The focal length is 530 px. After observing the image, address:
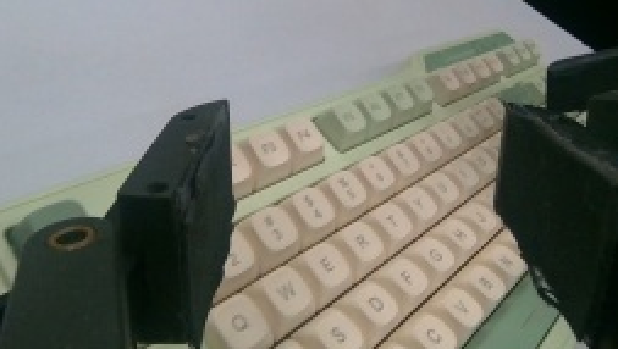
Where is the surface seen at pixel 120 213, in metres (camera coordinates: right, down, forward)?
(-0.025, 0.005, 0.072)

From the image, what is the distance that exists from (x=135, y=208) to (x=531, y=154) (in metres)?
0.07

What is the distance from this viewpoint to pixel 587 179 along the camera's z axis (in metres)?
0.08

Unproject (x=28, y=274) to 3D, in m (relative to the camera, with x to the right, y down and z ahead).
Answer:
(-0.032, 0.011, 0.062)

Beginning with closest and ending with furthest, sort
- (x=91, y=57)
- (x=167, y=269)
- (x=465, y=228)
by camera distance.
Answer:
(x=167, y=269)
(x=465, y=228)
(x=91, y=57)

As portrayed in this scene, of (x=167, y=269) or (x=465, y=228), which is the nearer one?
(x=167, y=269)

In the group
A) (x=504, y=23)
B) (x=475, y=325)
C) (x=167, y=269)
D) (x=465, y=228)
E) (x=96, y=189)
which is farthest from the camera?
(x=504, y=23)

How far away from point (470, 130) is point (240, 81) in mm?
120

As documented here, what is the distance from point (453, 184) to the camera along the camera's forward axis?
0.751ft

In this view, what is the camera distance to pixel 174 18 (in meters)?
0.29

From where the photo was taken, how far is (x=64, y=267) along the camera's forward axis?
6.3 cm

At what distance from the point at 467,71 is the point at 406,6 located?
6.32 inches

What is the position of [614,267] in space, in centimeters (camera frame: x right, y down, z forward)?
(4.1, 1.2, 7.1)

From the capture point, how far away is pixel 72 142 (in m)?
0.21

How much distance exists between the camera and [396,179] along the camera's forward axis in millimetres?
216

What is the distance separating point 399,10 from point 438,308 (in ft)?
0.97

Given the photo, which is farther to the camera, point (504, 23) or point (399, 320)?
point (504, 23)

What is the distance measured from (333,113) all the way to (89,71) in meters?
0.11

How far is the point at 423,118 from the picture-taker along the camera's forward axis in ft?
0.85

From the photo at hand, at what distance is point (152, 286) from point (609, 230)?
2.43 inches

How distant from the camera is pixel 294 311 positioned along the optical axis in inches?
6.23

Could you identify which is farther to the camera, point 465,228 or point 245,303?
point 465,228

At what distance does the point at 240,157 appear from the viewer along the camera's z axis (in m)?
0.18
